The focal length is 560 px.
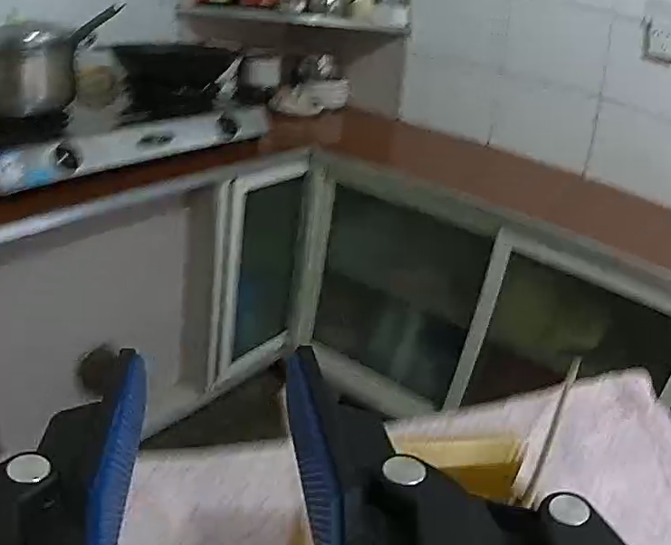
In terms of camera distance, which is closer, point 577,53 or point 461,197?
point 461,197

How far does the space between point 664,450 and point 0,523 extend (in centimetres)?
67.0

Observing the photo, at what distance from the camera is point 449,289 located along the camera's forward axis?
1339 mm

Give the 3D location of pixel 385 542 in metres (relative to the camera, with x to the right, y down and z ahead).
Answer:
(0.008, 0.036, 0.069)

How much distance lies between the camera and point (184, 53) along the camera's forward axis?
1159mm

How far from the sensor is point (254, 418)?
1.536m

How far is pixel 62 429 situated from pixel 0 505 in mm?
23

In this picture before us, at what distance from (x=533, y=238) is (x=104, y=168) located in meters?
0.895

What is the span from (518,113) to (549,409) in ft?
4.138

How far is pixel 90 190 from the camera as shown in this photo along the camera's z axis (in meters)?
0.923

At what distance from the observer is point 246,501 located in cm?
42.3

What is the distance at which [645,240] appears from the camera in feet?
3.750

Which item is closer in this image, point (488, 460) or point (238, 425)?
point (488, 460)

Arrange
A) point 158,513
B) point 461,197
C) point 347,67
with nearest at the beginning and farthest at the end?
point 158,513 → point 461,197 → point 347,67

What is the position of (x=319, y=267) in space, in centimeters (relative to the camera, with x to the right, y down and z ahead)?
(-4.4, -1.4, 153.7)

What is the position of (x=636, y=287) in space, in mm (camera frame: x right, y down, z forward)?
(625, 41, 1032)

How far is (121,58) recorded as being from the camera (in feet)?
3.801

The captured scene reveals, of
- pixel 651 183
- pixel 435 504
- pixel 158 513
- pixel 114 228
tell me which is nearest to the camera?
pixel 435 504

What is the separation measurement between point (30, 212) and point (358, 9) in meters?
1.206

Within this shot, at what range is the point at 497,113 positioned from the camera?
166.8cm

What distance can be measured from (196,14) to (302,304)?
3.170 feet

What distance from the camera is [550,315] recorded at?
3.938 feet

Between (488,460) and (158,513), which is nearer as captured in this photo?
(488,460)
